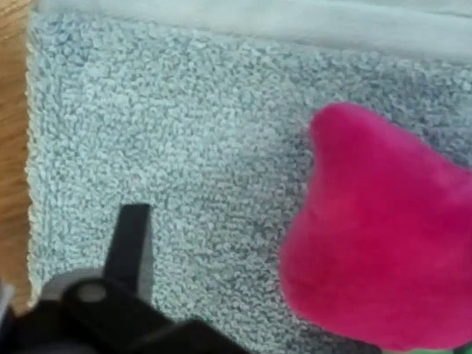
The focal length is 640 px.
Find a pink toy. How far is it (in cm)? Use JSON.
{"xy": [391, 242], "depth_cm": 16.1}
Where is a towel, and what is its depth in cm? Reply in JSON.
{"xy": [200, 42], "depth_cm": 19.8}
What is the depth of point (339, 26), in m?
0.191
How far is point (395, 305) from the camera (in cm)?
16.5
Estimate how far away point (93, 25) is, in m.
0.196
